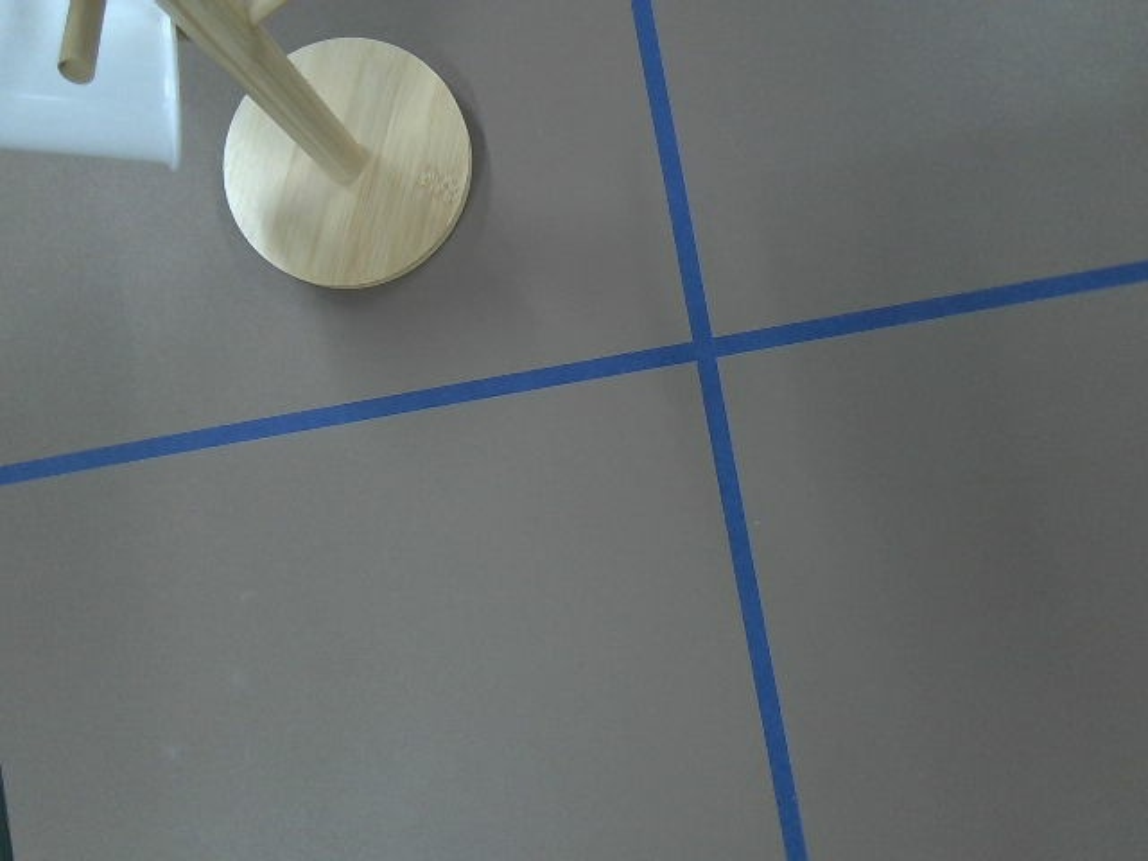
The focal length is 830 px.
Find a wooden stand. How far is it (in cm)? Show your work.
Pixel: (348, 139)
Endpoints: (224, 157), (443, 81)
Apparent size = √((443 − 224)² + (157 − 81)²) = 232 px
Physical size ≈ 11.7 cm
Distance from the camera = focal length × physical size / apparent size = 830 × 11.7 / 232 = 41.9 cm
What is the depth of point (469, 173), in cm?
41.6
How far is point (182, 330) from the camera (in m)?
0.433
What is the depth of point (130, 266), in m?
0.436
